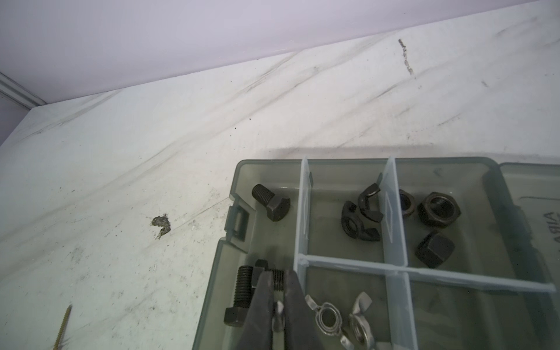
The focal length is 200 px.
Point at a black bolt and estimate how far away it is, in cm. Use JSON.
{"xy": [277, 203], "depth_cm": 18.2}
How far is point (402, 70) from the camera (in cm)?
25.2
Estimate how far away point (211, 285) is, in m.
0.144
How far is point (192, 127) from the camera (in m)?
0.304
